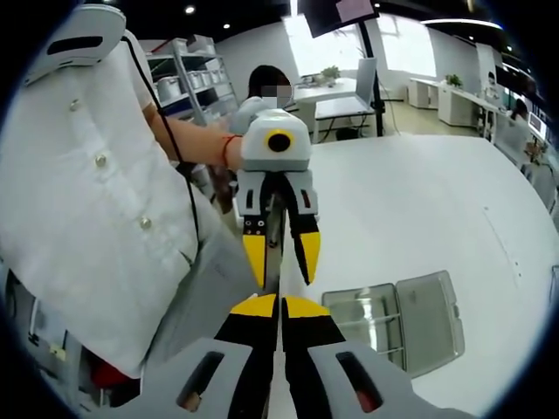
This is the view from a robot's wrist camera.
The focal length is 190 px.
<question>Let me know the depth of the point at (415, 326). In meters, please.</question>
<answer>~0.180 m</answer>
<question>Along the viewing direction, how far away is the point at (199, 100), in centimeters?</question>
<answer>~213.1 cm</answer>
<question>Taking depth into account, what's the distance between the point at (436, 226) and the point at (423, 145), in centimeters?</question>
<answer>~44.4 cm</answer>
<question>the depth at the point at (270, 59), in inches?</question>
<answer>~129.5 in</answer>
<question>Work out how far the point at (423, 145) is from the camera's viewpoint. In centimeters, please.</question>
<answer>~54.1 cm</answer>
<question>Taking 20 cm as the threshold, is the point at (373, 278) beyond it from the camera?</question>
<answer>yes</answer>
